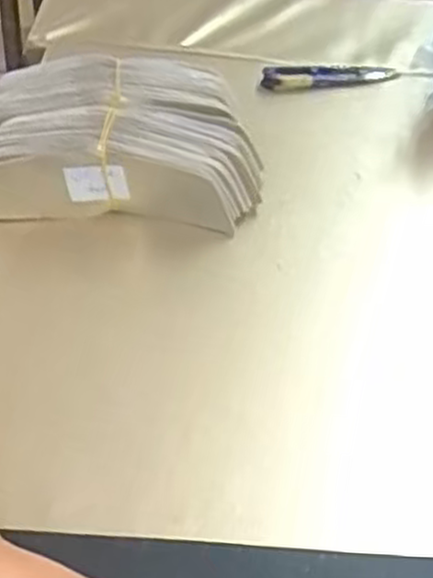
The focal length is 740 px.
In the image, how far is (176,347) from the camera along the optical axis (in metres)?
0.410

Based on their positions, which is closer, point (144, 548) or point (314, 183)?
point (144, 548)

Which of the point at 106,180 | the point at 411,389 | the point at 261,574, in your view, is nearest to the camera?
the point at 261,574

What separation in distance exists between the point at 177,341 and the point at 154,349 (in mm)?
14

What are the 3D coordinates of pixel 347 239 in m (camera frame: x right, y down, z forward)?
(0.080, -0.029, 0.457)

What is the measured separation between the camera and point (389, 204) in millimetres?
475

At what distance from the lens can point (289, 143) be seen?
0.521 metres

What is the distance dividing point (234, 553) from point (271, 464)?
0.208ft

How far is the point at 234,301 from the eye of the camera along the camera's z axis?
43.1cm

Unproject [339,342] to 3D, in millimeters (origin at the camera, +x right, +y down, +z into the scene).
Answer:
(68, 30, 406)

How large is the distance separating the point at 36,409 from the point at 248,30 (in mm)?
373

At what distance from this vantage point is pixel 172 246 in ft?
1.504

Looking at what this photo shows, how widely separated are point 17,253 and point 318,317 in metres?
0.187

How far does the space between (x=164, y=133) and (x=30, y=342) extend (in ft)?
0.469

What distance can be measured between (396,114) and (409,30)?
0.105 m

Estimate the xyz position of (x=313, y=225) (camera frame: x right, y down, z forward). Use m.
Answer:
(0.060, -0.038, 0.465)

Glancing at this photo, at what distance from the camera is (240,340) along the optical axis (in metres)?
0.410

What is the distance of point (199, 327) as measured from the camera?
1.378ft

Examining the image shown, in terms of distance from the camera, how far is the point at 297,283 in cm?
43.6

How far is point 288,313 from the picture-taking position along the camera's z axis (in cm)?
42.1

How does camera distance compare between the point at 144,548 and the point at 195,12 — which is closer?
the point at 144,548

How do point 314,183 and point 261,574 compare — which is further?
point 314,183

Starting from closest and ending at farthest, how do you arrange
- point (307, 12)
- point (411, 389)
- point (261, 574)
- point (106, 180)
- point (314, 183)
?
point (261, 574), point (411, 389), point (106, 180), point (314, 183), point (307, 12)
